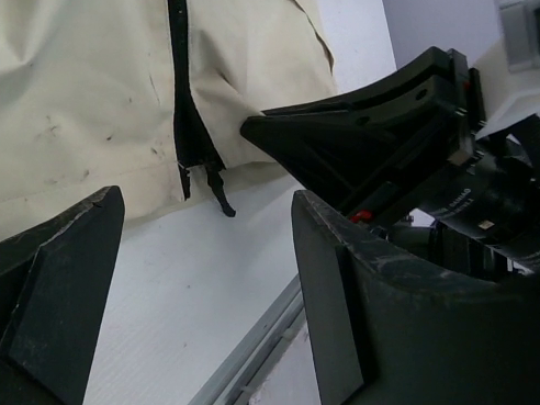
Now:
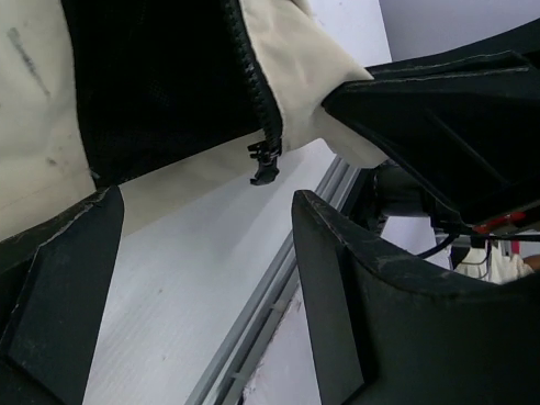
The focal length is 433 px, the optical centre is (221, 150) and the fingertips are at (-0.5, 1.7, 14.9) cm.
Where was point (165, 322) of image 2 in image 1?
[189, 315]
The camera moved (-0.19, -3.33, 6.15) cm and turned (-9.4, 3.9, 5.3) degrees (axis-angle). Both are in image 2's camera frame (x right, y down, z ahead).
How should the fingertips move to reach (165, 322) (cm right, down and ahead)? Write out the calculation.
In image 1: (189, 315)
Lens distortion: small
Corrected for the turn = (189, 315) rotated by (9.4, -3.9, -5.3) degrees = (173, 242)
Shift in y = 242 - 322 = -80 px
Pixels from centre = 242 - 150 = 92 px
Depth = (focal length × move down - pixels from centre × move ahead) / shift = (433 × (-3.33) - 92 × 6.15) / (-80) = (-1441.89 - 565.8) / (-80) = -2007.69 / (-80) = 25.1 cm
Right of the camera = (x - centre x) × depth / focal length = (165 - 221) × 25.1 / 433 = -3.2 cm
Down from the camera = (y - centre y) × depth / focal length = (322 - 150) × 25.1 / 433 = 10.0 cm
From the fingertips = (right, down, depth) - fingertips = (-3.2, 10.0, 25.1) - (-0.5, 1.7, 14.9) = (-2.7, 8.3, 10.2) cm
Between the fingers? no
